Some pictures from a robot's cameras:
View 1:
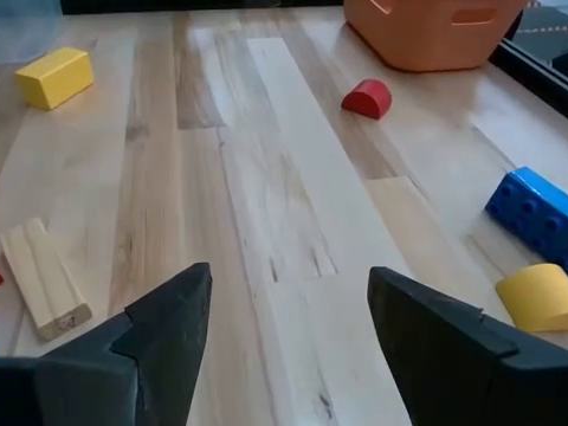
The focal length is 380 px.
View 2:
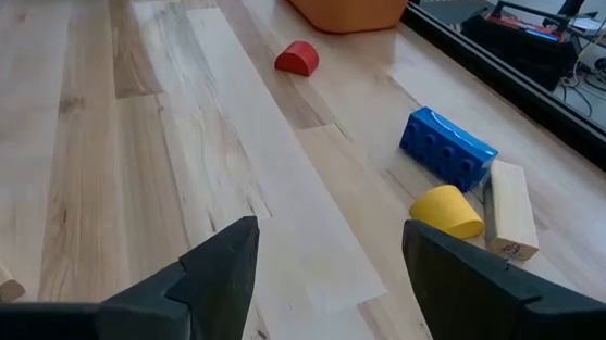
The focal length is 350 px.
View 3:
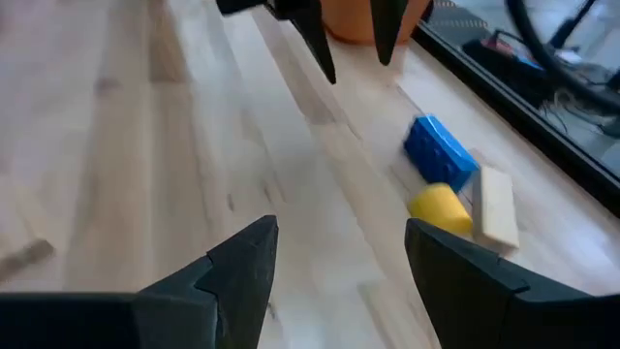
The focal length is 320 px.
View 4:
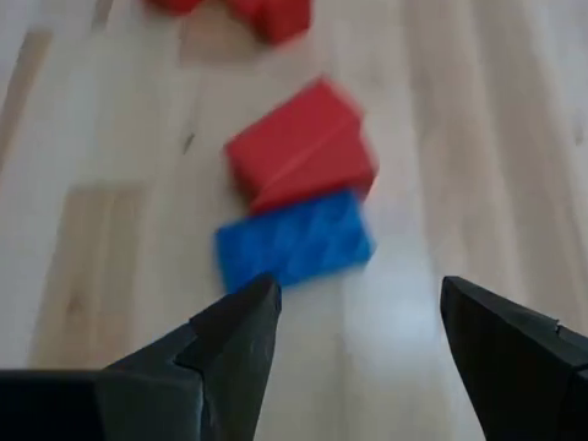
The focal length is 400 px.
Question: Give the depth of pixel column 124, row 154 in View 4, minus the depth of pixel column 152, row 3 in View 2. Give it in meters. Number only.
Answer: -0.240

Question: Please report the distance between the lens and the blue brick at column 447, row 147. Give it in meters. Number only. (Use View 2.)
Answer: 0.251

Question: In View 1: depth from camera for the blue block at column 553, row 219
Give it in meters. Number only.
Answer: 0.238

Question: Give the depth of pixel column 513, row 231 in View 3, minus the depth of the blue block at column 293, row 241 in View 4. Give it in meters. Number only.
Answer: 0.046

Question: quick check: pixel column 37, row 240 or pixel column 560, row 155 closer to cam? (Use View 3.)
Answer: pixel column 37, row 240

